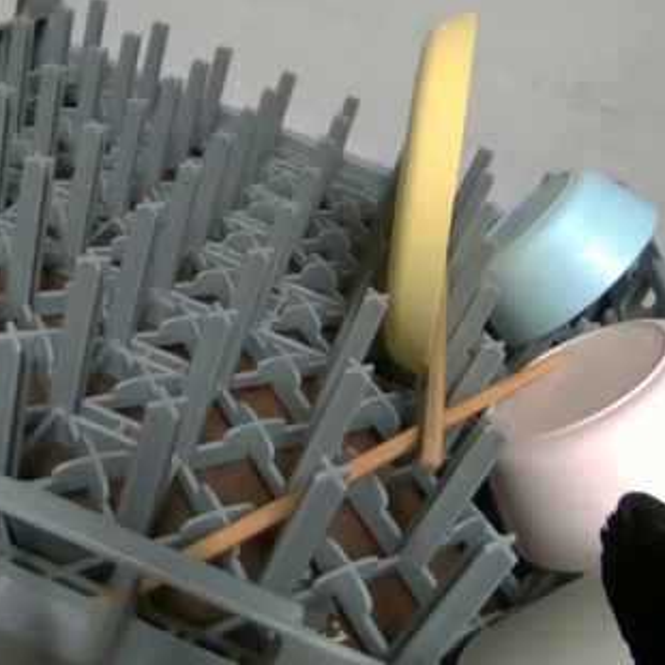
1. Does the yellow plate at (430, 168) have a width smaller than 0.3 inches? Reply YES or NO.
NO
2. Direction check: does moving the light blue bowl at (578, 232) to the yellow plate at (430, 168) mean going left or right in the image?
left
